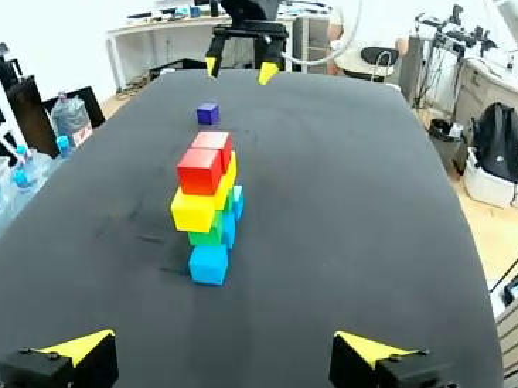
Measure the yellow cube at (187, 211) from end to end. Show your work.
Real size ≈ 3.7 cm
Endpoints: (172, 207), (213, 218)
Size in pixels = √((213 − 172)² + (218 − 207)²) = 42 px
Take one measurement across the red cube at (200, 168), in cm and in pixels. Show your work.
Real size ≈ 3.9 cm
Endpoints: (200, 149), (200, 194)
Size in pixels = 194 − 149 = 45 px
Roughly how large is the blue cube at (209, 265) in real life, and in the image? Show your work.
Real size ≈ 3.7 cm
Endpoints: (188, 265), (227, 265)
Size in pixels = 227 − 188 = 39 px
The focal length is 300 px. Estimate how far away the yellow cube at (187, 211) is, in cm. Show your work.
Distance = focal length × real size ÷ size in pixels = 300 × 3.7 ÷ 42 = 26.4 cm
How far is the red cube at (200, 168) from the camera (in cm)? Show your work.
Distance = focal length × real size ÷ size in pixels = 300 × 3.9 ÷ 45 = 26.0 cm
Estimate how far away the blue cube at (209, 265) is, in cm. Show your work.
Distance = focal length × real size ÷ size in pixels = 300 × 3.7 ÷ 39 = 28.5 cm
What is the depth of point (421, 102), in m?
2.156
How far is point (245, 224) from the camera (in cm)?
35.4
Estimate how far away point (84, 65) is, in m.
2.280
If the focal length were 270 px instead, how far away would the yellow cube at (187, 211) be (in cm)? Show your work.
Distance = focal length × real size ÷ size in pixels = 270 × 3.7 ÷ 42 = 23.8 cm
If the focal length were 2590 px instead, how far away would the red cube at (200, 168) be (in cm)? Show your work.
Distance = focal length × real size ÷ size in pixels = 2590 × 3.9 ÷ 45 = 224.5 cm
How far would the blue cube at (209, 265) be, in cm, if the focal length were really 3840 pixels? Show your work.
Distance = focal length × real size ÷ size in pixels = 3840 × 3.7 ÷ 39 = 364.3 cm
